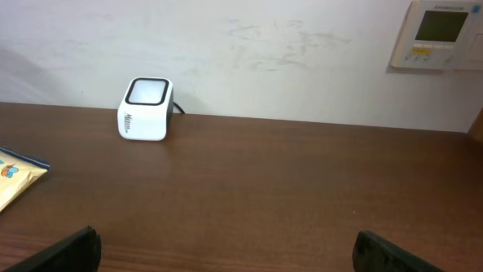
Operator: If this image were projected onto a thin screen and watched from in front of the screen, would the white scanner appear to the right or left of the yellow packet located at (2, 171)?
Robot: Right.
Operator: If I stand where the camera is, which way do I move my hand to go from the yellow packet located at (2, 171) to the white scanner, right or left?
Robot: Right.
